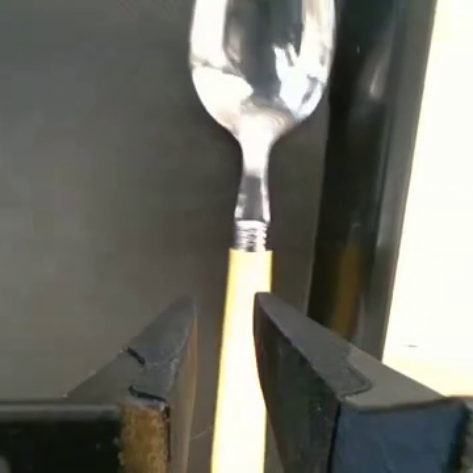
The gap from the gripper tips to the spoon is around 8.3 cm.
